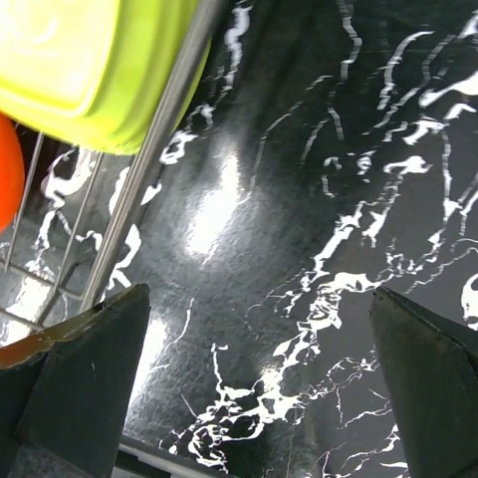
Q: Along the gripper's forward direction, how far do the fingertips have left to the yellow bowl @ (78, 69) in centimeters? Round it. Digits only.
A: 5
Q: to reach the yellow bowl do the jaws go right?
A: no
